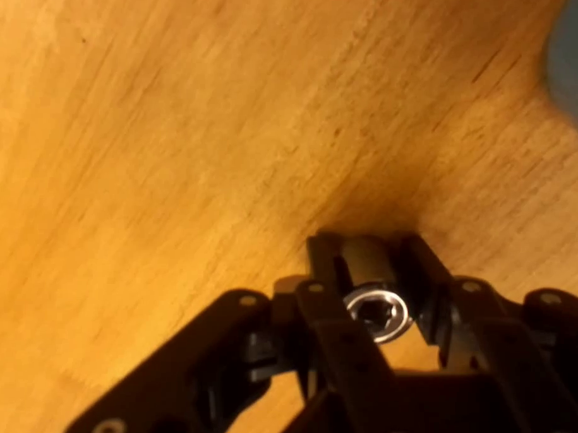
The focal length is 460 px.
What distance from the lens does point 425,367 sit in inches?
8.02

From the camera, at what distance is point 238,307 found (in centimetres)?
11.4

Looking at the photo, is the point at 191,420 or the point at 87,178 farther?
the point at 87,178

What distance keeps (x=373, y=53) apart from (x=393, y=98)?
0.050 ft

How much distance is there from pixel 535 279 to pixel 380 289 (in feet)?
0.232

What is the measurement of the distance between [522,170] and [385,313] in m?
0.067

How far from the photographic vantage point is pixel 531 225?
165 millimetres

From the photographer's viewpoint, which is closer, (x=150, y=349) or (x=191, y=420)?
(x=191, y=420)

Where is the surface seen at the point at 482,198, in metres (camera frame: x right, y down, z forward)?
(0.067, -0.006, 0.162)

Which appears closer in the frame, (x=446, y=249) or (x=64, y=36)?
(x=64, y=36)

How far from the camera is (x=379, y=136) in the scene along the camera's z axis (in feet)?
0.509

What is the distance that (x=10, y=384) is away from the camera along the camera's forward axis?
9.44 inches

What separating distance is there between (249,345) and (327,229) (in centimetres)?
7.2

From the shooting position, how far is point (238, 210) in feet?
0.575

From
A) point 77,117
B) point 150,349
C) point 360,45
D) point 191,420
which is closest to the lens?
point 191,420

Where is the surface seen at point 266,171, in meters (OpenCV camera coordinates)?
(-0.008, -0.016, 0.166)

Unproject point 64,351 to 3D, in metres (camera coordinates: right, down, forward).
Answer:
(-0.108, 0.065, 0.223)

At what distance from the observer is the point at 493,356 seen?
9.2 cm

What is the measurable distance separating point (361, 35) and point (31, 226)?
5.84 inches

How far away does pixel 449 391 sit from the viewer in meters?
0.091

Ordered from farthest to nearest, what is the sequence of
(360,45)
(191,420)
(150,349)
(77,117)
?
(150,349) > (77,117) > (360,45) > (191,420)

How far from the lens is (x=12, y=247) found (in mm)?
196

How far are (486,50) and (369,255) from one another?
0.074m
